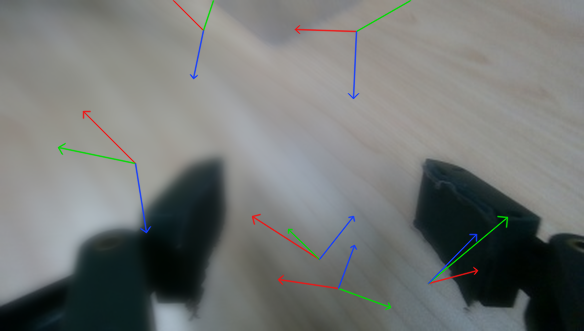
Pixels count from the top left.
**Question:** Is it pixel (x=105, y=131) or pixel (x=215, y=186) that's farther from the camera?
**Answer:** pixel (x=105, y=131)

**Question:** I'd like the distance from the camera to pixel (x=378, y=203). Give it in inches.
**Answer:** 5.0 inches

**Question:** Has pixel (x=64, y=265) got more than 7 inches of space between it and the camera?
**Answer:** no

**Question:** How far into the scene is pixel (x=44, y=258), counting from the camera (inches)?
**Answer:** 4.5 inches

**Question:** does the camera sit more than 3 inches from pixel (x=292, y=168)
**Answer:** yes

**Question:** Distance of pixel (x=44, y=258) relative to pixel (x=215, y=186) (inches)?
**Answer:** 3.3 inches

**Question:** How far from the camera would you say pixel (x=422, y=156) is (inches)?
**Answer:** 5.5 inches

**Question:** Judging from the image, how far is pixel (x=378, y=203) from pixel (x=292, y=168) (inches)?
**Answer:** 1.6 inches

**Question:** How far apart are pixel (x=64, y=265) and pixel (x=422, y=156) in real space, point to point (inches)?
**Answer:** 6.1 inches

